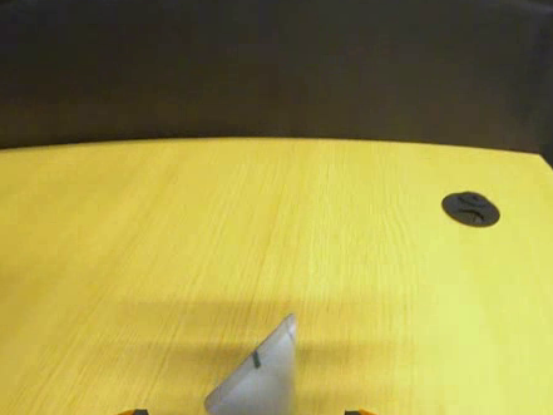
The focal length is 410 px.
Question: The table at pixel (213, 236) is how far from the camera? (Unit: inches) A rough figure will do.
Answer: 13 in

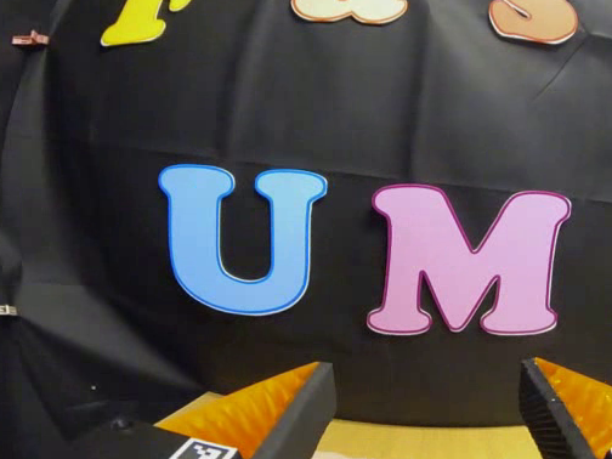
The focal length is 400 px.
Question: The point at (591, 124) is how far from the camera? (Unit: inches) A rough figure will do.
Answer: 22 in

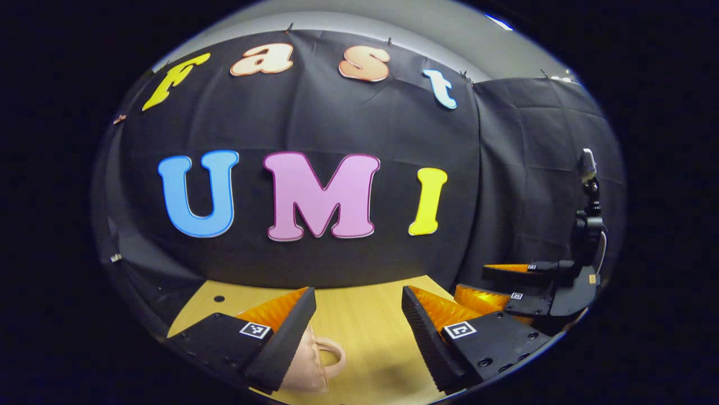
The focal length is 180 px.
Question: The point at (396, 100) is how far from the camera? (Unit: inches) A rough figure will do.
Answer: 20 in

